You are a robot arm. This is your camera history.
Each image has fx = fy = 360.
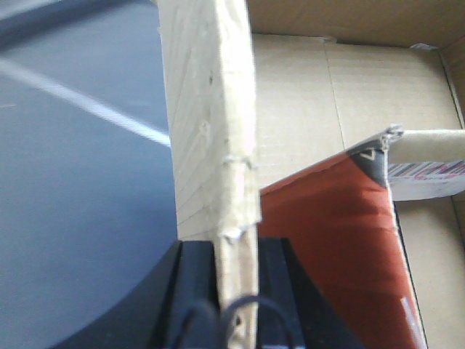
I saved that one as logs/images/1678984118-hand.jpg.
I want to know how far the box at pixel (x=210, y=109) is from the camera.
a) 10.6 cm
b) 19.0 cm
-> a) 10.6 cm
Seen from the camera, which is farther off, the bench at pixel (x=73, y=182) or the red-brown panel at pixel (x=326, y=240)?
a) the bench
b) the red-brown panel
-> a) the bench
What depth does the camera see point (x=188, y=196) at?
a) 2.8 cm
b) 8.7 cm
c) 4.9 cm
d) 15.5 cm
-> d) 15.5 cm
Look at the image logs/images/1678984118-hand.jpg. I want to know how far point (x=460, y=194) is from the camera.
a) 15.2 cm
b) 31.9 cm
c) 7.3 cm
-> b) 31.9 cm
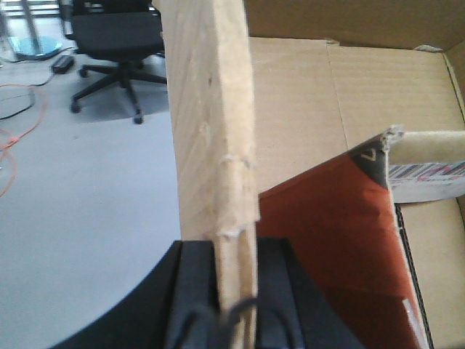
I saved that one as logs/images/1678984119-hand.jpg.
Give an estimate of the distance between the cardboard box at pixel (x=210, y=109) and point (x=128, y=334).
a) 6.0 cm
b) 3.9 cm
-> a) 6.0 cm
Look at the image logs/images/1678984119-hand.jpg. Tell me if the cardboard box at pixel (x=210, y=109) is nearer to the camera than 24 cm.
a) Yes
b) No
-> a) Yes
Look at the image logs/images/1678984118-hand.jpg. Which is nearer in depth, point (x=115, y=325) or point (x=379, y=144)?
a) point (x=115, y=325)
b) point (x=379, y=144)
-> a) point (x=115, y=325)
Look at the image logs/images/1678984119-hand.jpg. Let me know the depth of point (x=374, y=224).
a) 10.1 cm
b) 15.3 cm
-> b) 15.3 cm
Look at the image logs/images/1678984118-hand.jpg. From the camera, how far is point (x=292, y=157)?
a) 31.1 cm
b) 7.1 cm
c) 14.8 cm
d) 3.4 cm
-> a) 31.1 cm
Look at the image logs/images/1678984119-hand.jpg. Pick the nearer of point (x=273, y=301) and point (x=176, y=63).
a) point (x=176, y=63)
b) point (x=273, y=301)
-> b) point (x=273, y=301)
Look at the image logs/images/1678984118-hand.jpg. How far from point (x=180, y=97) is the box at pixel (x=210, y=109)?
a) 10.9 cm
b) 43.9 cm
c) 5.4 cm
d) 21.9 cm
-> c) 5.4 cm
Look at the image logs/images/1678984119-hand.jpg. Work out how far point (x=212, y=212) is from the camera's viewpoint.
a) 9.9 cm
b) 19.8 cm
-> a) 9.9 cm
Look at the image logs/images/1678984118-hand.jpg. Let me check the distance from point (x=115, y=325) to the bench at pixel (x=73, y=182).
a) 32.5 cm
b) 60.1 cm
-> b) 60.1 cm
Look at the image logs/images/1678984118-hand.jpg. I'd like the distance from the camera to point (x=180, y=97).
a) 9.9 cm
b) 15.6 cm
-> b) 15.6 cm
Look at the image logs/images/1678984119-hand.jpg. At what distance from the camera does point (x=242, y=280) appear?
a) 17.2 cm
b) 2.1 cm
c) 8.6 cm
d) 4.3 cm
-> c) 8.6 cm
